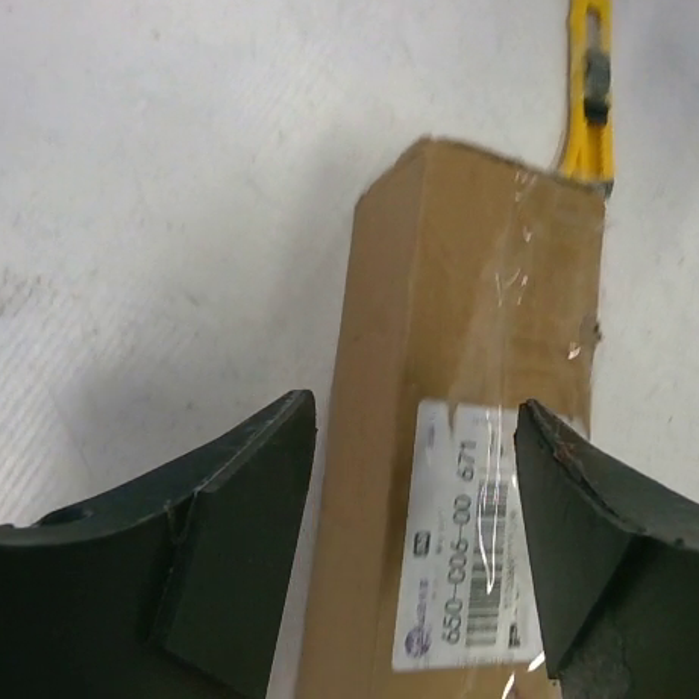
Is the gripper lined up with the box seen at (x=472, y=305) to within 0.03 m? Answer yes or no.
Yes
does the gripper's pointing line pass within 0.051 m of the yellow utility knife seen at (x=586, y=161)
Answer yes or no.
No
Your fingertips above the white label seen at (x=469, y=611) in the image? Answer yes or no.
Yes
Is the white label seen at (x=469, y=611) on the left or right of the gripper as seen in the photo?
Right
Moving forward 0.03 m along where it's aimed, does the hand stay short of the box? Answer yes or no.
Yes
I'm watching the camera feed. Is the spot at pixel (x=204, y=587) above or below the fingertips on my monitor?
Below
